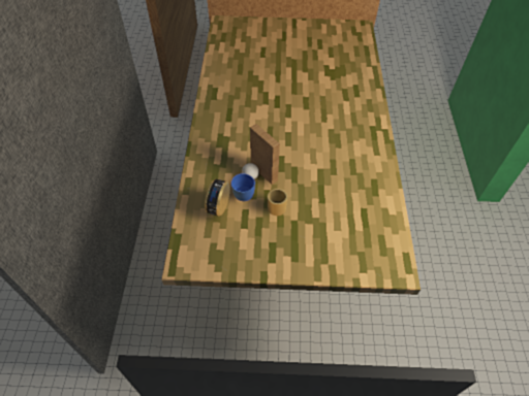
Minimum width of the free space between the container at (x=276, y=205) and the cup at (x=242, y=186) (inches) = 1.6
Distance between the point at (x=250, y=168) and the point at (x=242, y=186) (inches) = 2.0
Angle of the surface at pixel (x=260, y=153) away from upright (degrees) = 0
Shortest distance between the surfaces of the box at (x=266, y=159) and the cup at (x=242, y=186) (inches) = 1.8
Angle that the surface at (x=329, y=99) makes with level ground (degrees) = 0
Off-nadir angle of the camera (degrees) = 36
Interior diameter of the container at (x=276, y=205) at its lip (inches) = 1.6
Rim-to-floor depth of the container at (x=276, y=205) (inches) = 1.8
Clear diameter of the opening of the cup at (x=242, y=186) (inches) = 2.2
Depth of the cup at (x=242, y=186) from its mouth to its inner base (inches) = 1.7
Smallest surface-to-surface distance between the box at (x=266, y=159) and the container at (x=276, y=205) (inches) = 2.0
